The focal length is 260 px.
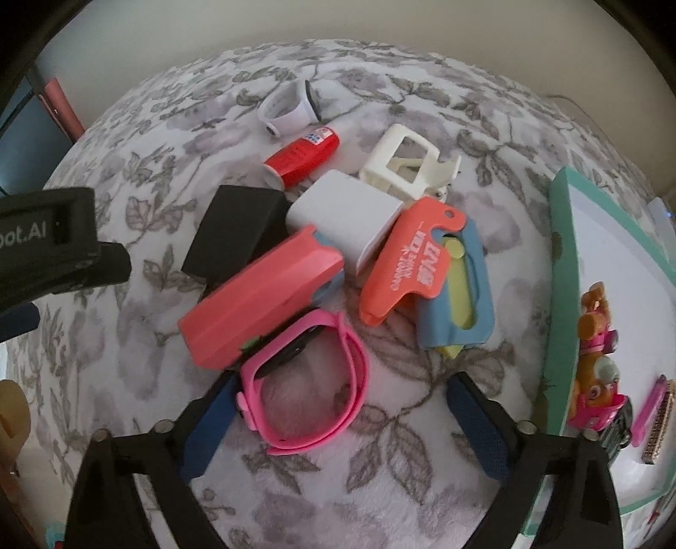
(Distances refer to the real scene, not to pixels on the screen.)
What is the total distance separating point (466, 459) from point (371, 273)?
10.2cm

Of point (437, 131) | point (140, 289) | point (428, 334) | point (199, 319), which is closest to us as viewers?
point (199, 319)

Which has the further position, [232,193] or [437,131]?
[437,131]

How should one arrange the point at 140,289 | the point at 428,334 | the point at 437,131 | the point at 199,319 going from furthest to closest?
the point at 437,131
the point at 140,289
the point at 428,334
the point at 199,319

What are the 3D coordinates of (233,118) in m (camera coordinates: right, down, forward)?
(-0.105, -0.173, 0.190)

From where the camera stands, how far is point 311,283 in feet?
0.313

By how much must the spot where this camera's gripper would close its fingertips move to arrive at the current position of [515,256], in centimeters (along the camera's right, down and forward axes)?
(10.4, -6.1, 0.2)

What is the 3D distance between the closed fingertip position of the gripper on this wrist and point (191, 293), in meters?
0.096

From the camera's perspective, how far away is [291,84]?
0.162 metres

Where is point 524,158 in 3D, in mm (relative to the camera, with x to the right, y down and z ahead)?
(150, -115, 153)

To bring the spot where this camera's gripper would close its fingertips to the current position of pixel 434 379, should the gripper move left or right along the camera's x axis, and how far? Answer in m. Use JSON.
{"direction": "right", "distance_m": 0.042}

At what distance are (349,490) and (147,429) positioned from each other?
11.8 centimetres

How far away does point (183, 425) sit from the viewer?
67 millimetres

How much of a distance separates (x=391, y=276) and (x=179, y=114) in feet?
0.913

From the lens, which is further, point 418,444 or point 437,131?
point 437,131

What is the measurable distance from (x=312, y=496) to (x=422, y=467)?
0.054m

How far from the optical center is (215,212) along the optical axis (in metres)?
0.115

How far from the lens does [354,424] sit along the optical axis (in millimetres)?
108

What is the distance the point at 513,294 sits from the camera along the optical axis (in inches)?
4.88

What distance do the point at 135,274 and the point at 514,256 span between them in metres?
0.248

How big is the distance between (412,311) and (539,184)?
15.8 cm

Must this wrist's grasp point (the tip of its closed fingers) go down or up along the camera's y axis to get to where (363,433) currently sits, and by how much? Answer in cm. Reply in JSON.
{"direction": "down", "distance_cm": 2.5}

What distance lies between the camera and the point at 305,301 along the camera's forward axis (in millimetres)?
103

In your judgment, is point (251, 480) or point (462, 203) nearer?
point (251, 480)

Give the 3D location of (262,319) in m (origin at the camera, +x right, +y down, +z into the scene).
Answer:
(-0.029, 0.008, 0.090)

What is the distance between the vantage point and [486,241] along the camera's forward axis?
13.5cm

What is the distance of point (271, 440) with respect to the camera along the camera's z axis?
0.095 metres
